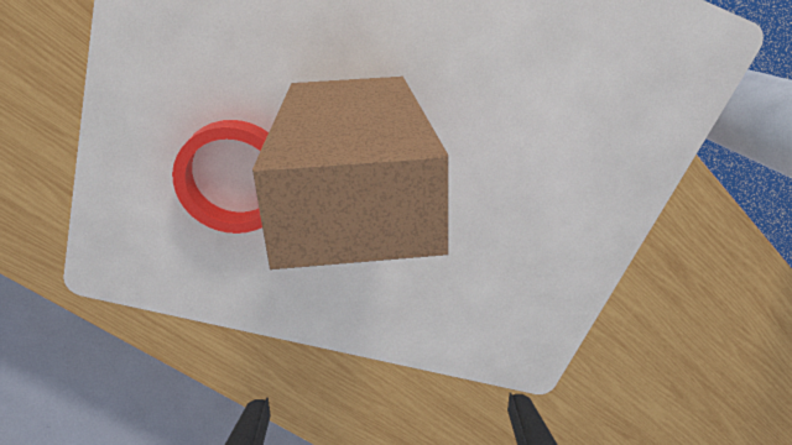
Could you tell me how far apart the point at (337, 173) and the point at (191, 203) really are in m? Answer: Around 0.25 m
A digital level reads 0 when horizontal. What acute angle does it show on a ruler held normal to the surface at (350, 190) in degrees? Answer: Around 90 degrees
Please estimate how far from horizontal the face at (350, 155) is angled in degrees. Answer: Around 90 degrees
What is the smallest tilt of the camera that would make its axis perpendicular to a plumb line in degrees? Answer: Around 64 degrees
